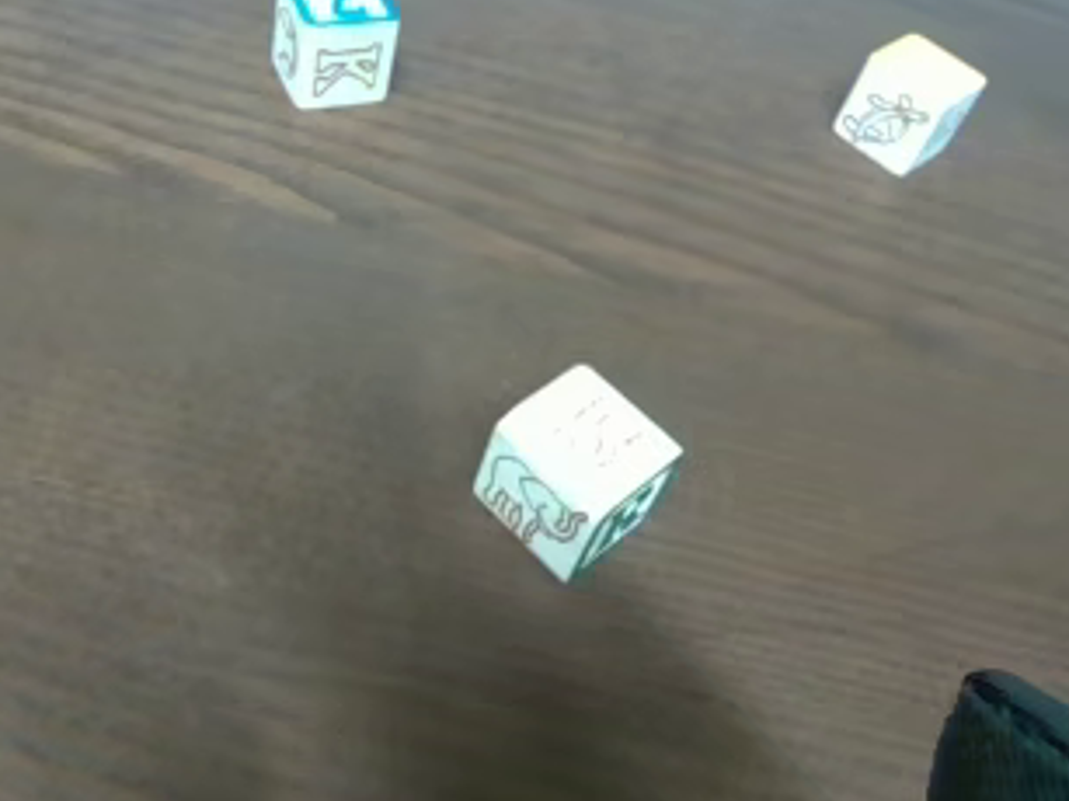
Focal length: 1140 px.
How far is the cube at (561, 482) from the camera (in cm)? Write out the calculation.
Real size ≈ 3.7 cm
Endpoints: (513, 528), (637, 410)
Size in pixels = √((637 − 513)² + (528 − 410)²) = 171 px
Distance from the camera = focal length × real size / size in pixels = 1140 × 3.7 / 171 = 24.7 cm
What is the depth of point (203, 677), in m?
0.224
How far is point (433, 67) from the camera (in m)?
0.369
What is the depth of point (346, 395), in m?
0.275
